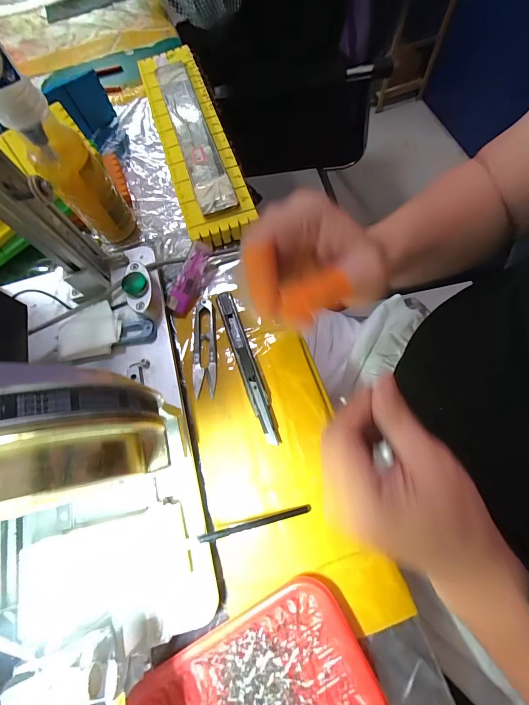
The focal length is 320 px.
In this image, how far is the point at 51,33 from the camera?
20.92 inches

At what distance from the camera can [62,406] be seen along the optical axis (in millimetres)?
129

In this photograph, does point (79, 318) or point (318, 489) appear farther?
point (79, 318)

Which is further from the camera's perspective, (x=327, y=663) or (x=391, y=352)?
(x=391, y=352)

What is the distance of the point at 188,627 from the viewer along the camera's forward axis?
0.249 meters

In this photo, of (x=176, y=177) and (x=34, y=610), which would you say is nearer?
(x=34, y=610)

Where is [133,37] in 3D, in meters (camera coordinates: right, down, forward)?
(-0.218, -0.526, 0.509)

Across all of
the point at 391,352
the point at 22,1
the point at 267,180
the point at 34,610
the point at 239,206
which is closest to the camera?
the point at 34,610

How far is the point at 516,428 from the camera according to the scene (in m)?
0.261

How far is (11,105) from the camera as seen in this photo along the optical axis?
24.6cm

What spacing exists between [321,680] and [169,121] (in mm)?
599

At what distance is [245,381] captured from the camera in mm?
307

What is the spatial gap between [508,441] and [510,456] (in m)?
0.012

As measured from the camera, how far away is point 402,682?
243 millimetres

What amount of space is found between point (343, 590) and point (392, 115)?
1.704m

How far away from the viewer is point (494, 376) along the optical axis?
0.278m

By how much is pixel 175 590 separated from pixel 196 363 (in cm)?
18.3

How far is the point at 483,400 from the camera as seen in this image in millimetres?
278

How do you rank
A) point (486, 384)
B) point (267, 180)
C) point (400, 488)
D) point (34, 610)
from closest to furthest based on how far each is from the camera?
point (400, 488), point (34, 610), point (486, 384), point (267, 180)

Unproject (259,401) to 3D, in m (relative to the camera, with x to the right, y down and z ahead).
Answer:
(-0.004, 0.044, 0.302)

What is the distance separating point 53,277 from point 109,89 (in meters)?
0.340

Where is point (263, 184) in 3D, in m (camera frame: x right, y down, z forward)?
(-0.001, -0.466, 0.858)

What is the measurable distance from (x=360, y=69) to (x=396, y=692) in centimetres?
88.4
